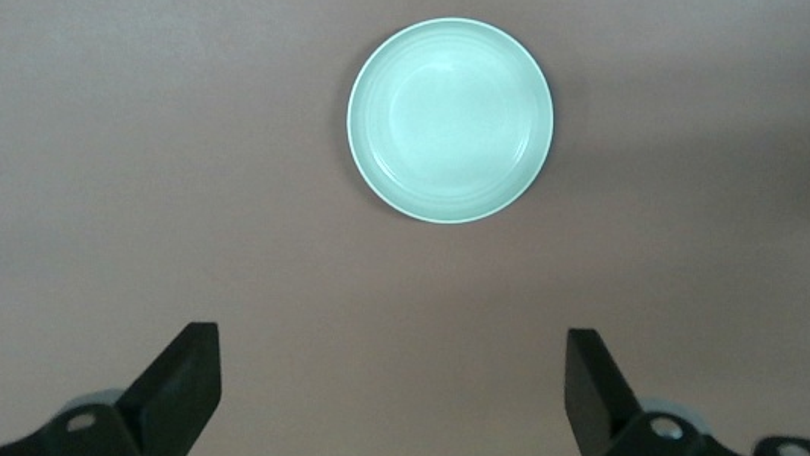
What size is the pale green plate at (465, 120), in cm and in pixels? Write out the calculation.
True size ≈ 17.9 cm
Opposite edges: (348, 120), (552, 120)
Size in the image = 552 − 348 = 204 px
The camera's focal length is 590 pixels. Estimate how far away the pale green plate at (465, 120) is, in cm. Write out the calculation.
Distance from the camera = focal length × true size / size in the image = 590 × 17.9 / 204 = 51.8 cm
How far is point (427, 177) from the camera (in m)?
0.54
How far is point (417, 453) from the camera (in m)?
0.58
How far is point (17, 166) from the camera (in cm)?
54.0
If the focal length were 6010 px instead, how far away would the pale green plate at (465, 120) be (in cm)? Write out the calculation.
Distance from the camera = focal length × true size / size in the image = 6010 × 17.9 / 204 = 527.3 cm
